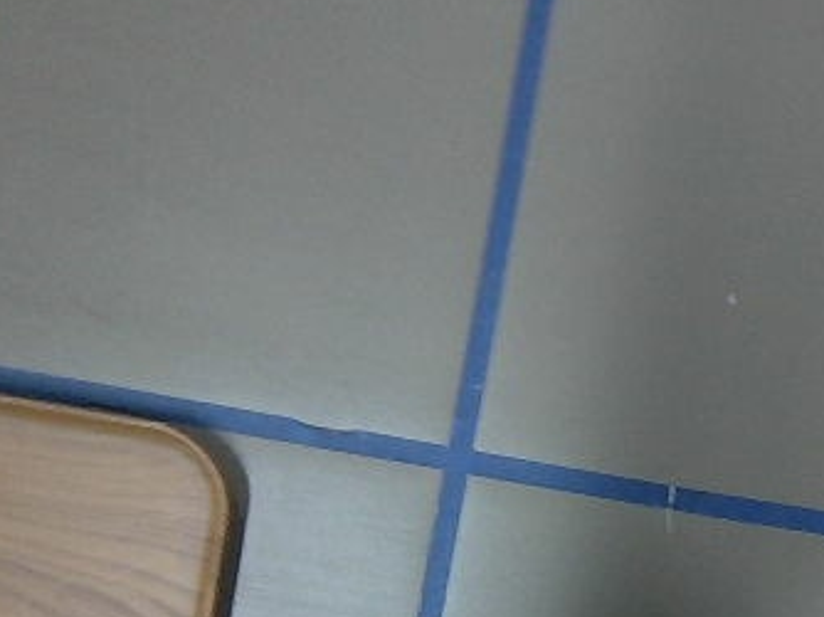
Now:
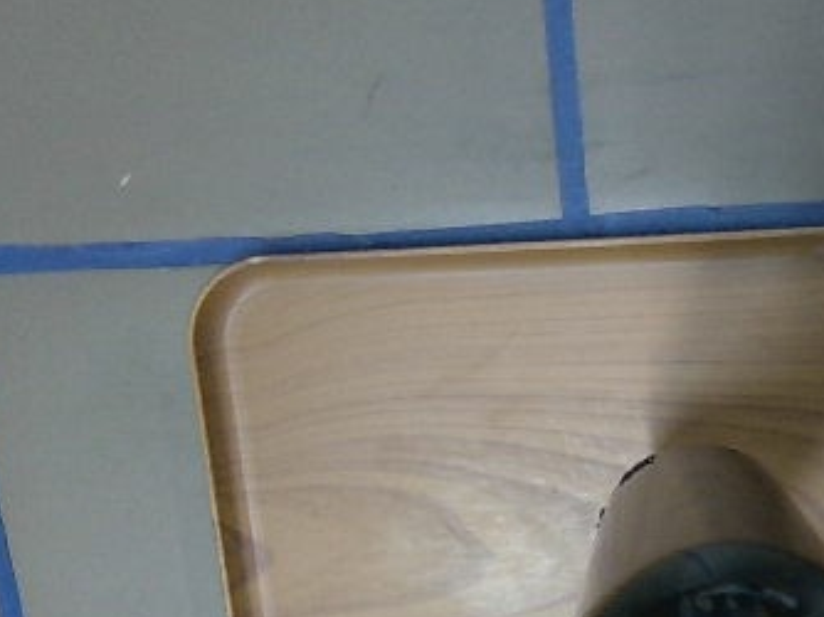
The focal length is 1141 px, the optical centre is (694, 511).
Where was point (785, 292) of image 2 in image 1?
[13, 448]
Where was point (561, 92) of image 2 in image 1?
out of view
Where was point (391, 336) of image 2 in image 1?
out of view
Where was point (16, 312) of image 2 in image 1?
out of view
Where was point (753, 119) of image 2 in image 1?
[13, 287]
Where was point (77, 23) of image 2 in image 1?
out of view
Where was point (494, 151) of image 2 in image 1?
out of view
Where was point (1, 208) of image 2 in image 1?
out of view
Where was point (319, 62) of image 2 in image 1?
out of view
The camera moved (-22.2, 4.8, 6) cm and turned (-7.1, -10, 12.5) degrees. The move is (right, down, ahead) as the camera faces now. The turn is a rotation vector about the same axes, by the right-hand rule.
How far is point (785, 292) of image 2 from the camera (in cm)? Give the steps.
Same point in image 1: (13, 448)
Lens distortion: small
With the camera's turn undone = (13, 448) rotated by (7.1, 10, -12.5) degrees = (243, 434)
Shift in x = 243 - 785 = -542 px
Pixels from centre = 243 - 694 = -451 px
Depth = (focal length * move right - pixels from centre * move ahead) / shift = (1141 * (-22.2) - (-451) * 6) / (-542) = (-25330.2 - (-2706)) / (-542) = -22624.2 / (-542) = 41.7 cm
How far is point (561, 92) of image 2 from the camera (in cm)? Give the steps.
Same point in image 1: out of view, so can't triangulate
Depth by eye ~ 40.8 cm
